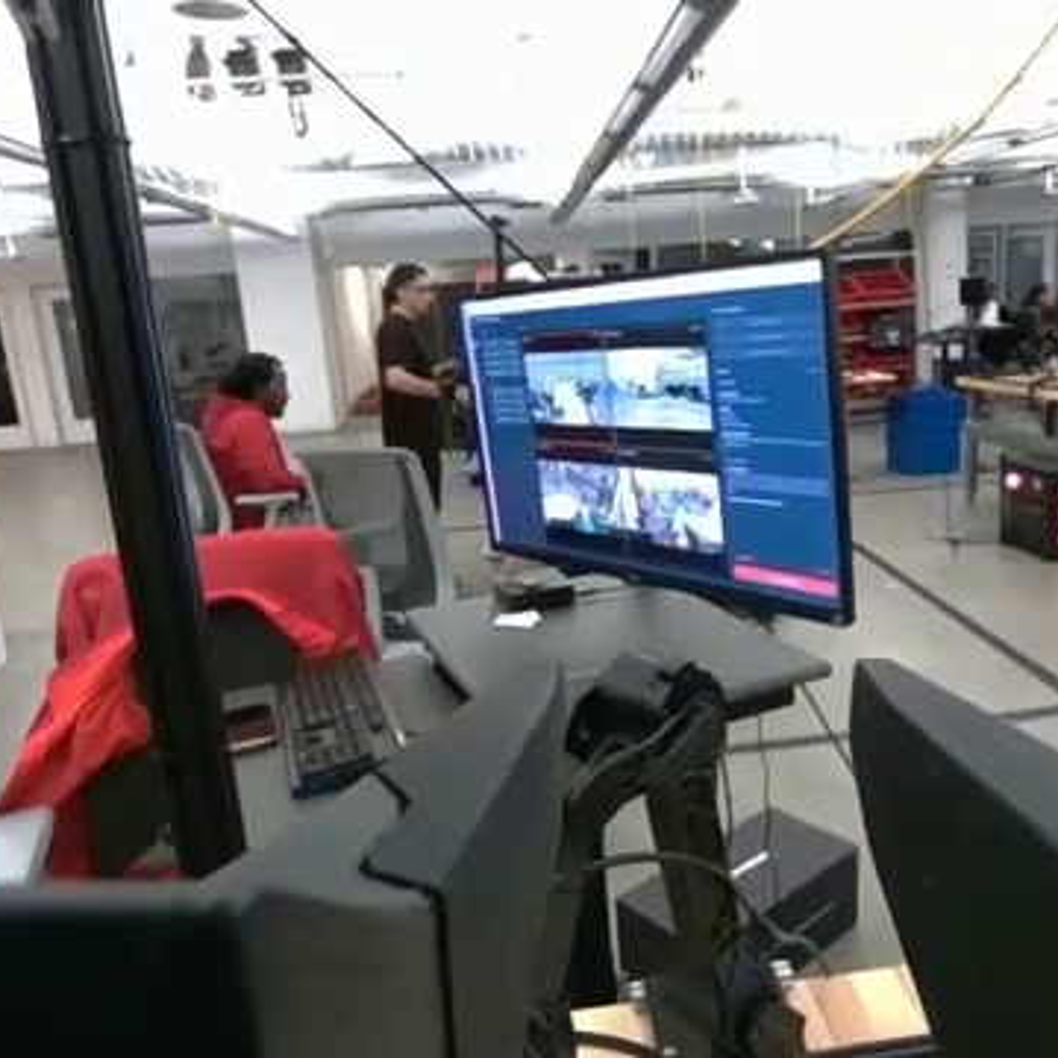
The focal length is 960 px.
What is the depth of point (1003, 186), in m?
5.769
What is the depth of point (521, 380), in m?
1.453
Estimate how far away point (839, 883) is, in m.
2.215
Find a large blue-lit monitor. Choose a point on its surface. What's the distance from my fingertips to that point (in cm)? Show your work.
Where the fingertips would meet: at (709, 694), depth ≈ 10.9 cm
Large blue-lit monitor: at (659, 398), depth ≈ 123.5 cm
Forward = object depth - fingertip depth = 123.5 - 10.9 = 112.6 cm
Right of the fingertips ≈ 4.5 cm
Down from the fingertips ≈ -19.2 cm
Distance = √(forward² + right² + down²) = √(112.6² + 4.5² + (-19.2)²) = 114.3 cm
